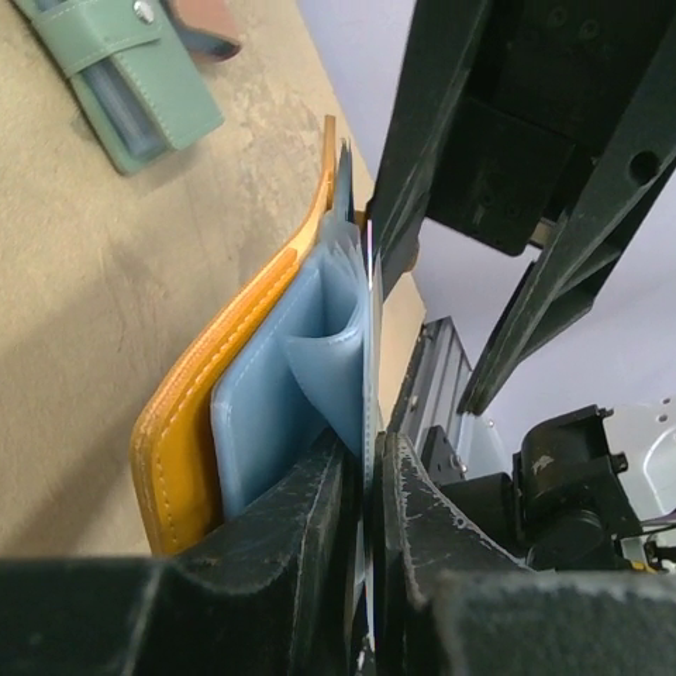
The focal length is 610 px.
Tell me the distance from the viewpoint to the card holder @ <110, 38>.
232 millimeters

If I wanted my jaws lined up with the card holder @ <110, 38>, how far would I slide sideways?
Left by 104 millimeters

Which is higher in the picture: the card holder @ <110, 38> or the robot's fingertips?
The card holder @ <110, 38>

